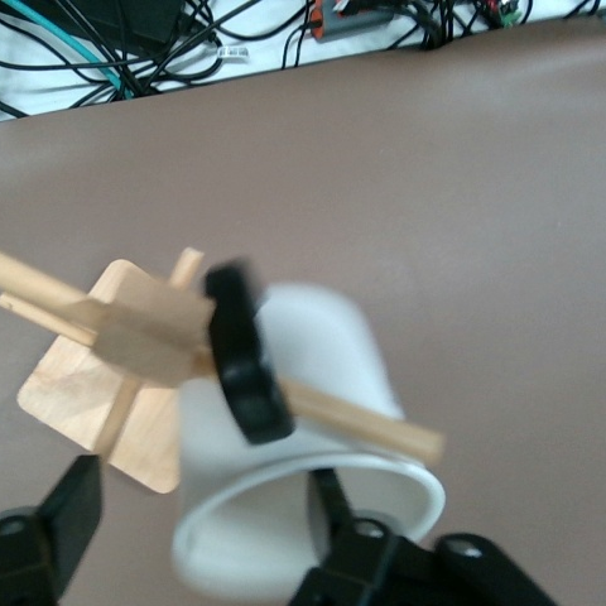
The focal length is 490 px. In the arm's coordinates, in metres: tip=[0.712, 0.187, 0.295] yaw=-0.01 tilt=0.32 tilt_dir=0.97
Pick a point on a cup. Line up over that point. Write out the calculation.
Cup: pixel (244, 548)
Where the gripper would land: (204, 493)
Offset right in the picture ≈ 0.018 m
Offset up in the picture ≈ -0.026 m
Picture right, in the arm's axes = (cos(yaw), sin(yaw)) = (cos(-0.01), sin(-0.01)) = (1.000, -0.010)
Picture up, in the arm's axes = (-sin(yaw), cos(yaw)) = (0.010, 1.000)
Move = offset right × picture right + offset up × picture up = 0.018 × (1.000, -0.010) + (-0.026) × (0.010, 1.000) = (0.018, -0.026) m
New position = tip + move = (0.712, 0.187) + (0.018, -0.026) = (0.730, 0.161) m
Distance to move = √(0.018² + (-0.026)²) = 0.032 m
Already lined up (within 0.02 m)? 0.032 ≥ 0.02, so no
